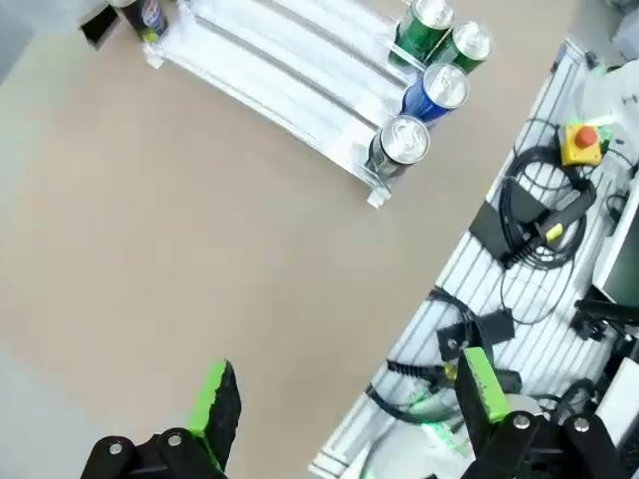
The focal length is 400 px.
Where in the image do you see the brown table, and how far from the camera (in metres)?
(182,258), 0.514 metres

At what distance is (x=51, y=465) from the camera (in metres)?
0.48

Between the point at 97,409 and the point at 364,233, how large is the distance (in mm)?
468

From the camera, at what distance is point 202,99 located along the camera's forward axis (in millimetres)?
515

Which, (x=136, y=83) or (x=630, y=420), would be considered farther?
(x=630, y=420)

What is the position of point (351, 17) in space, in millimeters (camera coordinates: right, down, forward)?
(45, -322, 523)

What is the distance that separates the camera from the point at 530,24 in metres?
0.55

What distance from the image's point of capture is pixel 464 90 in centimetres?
39.4

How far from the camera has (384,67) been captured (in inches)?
20.65

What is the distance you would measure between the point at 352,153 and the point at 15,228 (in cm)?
51.5

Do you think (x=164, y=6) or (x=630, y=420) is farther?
(x=630, y=420)

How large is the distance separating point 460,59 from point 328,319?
364 millimetres

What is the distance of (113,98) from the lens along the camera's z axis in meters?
0.51

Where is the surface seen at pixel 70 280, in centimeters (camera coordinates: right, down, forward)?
(-35.6, 5.4, 50.1)

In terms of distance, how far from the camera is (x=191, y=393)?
1.679 feet

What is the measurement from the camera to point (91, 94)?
0.50m

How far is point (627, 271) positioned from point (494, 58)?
492 mm
